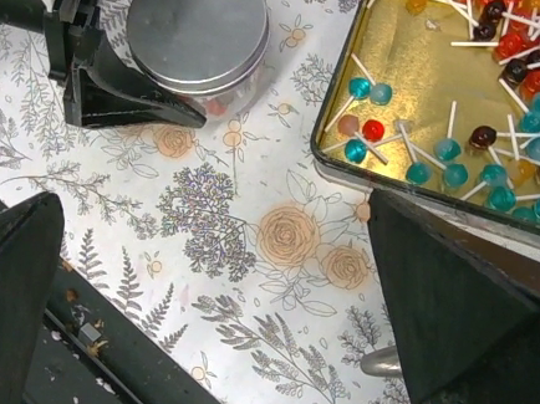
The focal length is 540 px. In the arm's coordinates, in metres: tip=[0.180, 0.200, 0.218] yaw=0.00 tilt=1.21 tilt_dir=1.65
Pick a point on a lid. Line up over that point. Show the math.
Lid: at (198, 20)
Where the gripper would land: (288, 268)
Error right in the picture ~ -0.036 m
Error up in the picture ~ 0.133 m
Picture right, in the arm's axes = (cos(yaw), sin(yaw)) = (cos(0.00), sin(0.00)) = (1.000, 0.000)
Picture up, in the arm's axes = (-sin(yaw), cos(yaw)) = (0.000, 1.000)
Move = error right * picture right + error up * picture up = -0.036 * (1.000, 0.000) + 0.133 * (0.000, 1.000) = (-0.036, 0.133) m
New position = tip + move = (0.180, 0.200) + (-0.036, 0.133) = (0.144, 0.333) m
Distance to move = sqrt((-0.036)**2 + 0.133**2) = 0.138 m
Lined up before the move (within 0.02 m)? 0.138 >= 0.02, so no
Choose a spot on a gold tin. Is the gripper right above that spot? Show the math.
Gold tin: at (437, 75)
Where the gripper would land: (288, 268)
Error right in the picture ~ 0.106 m
Error up in the picture ~ 0.124 m
Picture right, in the arm's axes = (cos(yaw), sin(yaw)) = (cos(0.00), sin(0.00)) = (1.000, 0.000)
Picture up, in the arm's axes = (-sin(yaw), cos(yaw)) = (0.000, 1.000)
Move = error right * picture right + error up * picture up = 0.106 * (1.000, 0.000) + 0.124 * (0.000, 1.000) = (0.106, 0.124) m
New position = tip + move = (0.180, 0.200) + (0.106, 0.124) = (0.286, 0.324) m
Distance to move = sqrt(0.106**2 + 0.124**2) = 0.163 m
Lined up (within 0.02 m)? 0.163 >= 0.02, so no
